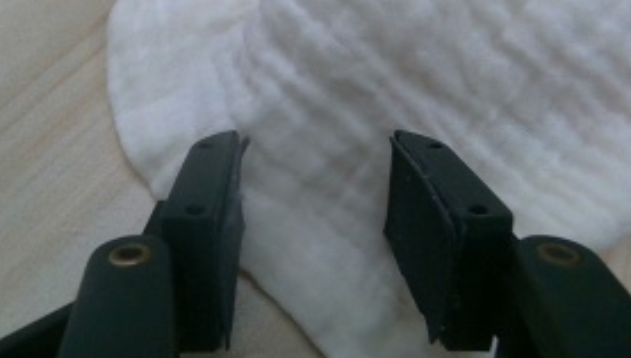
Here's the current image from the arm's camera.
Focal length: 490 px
How far does the spot at pixel (12,220) lie from the point of view of this shot? [centimetres] Round it.
Answer: From where the picture was taken, the spot at pixel (12,220) is about 10 centimeters away.
Depth of the cloth at pixel (470,62) from the viewer? [centimetres] Round it.
Answer: Seen from the camera, the cloth at pixel (470,62) lies at a depth of 11 centimeters.
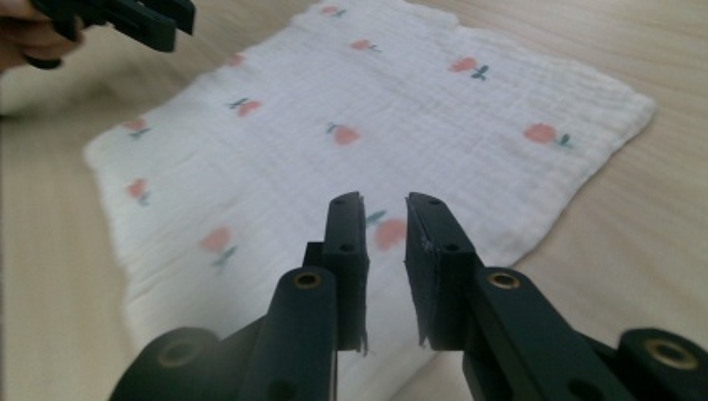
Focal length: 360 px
How far does the cloth at pixel (401,101) lie from the point of view of this shot? [centimetres] Round it.
Answer: From where the picture was taken, the cloth at pixel (401,101) is about 23 centimeters away.
Depth of the spot at pixel (129,191) from the viewer? [centimetres] Round it.
Answer: Seen from the camera, the spot at pixel (129,191) lies at a depth of 24 centimeters.
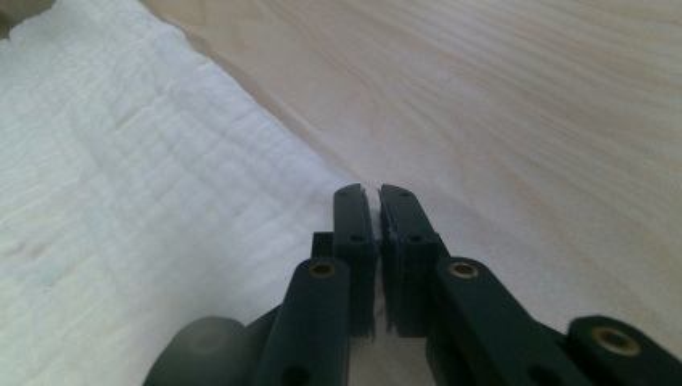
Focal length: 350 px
How far does the towel at pixel (145,209) lie from the point of view of this shot? [centimetres] Round it.
Answer: From where the picture was taken, the towel at pixel (145,209) is about 13 centimeters away.
Depth of the spot at pixel (333,50) from the viewer? [centimetres] Round it.
Answer: Seen from the camera, the spot at pixel (333,50) lies at a depth of 16 centimeters.
